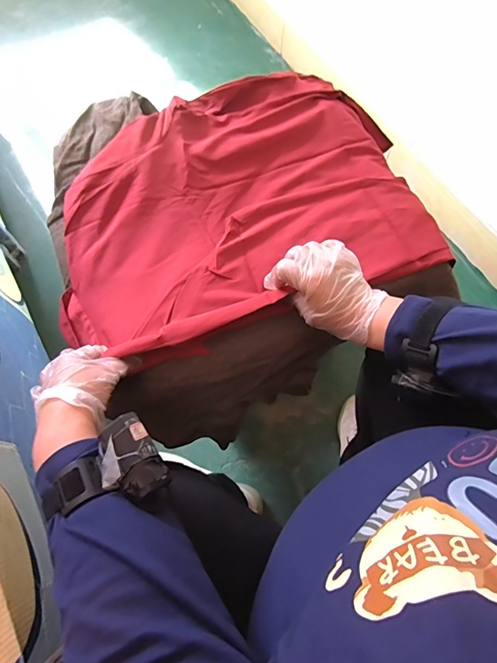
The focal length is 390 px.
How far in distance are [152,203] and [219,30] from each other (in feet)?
4.19

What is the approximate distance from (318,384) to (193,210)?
53.7cm

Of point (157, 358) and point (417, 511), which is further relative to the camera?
point (157, 358)

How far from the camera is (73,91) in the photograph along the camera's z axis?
1.35 metres

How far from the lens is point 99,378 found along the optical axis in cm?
41.7

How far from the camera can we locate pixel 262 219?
23.20 inches

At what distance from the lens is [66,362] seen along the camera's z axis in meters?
0.43

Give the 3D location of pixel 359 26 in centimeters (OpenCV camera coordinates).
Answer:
(31.5, -86.5, 111.5)

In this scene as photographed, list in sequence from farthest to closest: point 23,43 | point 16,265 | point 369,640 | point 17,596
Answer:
point 23,43
point 16,265
point 17,596
point 369,640

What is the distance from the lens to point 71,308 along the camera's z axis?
0.57 m

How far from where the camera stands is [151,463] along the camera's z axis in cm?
33.1

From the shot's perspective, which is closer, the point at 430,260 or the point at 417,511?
the point at 417,511

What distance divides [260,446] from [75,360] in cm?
53.4

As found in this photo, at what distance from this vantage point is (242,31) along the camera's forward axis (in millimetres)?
1432

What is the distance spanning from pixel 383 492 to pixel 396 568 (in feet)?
0.29

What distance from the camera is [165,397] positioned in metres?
0.52

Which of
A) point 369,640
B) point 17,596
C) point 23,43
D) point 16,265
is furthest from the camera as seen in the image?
point 23,43

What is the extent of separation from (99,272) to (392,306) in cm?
39.8

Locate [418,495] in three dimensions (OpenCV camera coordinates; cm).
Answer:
(10.9, 10.6, 25.3)

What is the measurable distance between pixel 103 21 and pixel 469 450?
1.87 metres

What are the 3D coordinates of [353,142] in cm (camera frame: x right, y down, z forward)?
(17.8, -32.1, 66.6)

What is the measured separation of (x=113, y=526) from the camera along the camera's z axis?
0.30 metres
